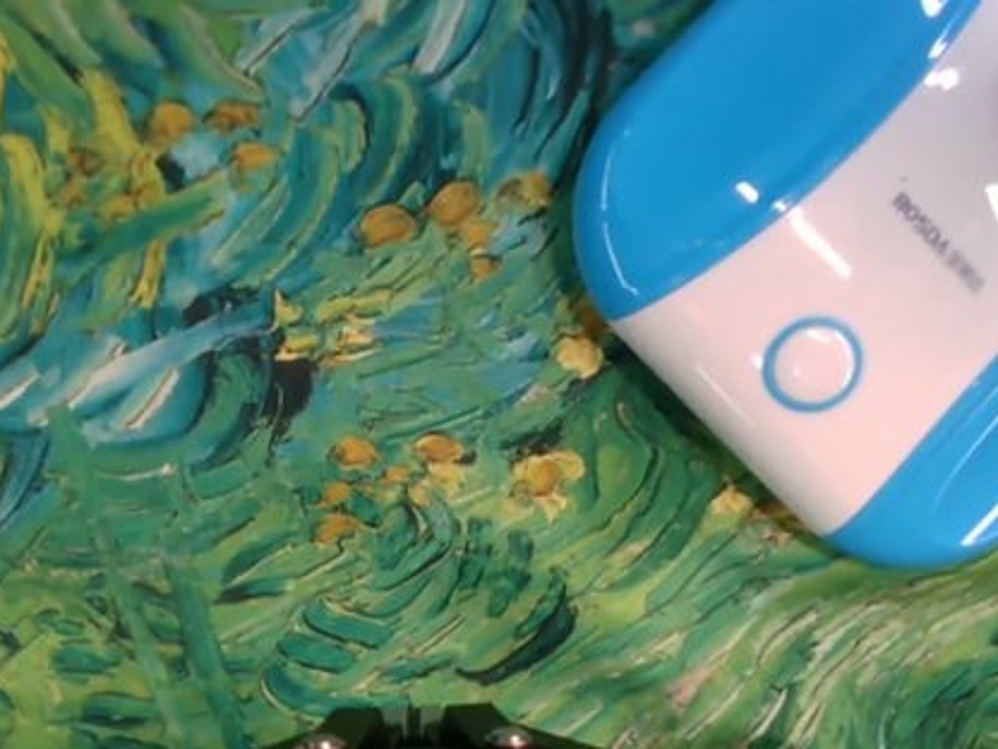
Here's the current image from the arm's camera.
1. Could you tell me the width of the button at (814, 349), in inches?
Probably around 1.1 inches.
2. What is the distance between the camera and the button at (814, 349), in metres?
Somewhere near 0.303 metres.
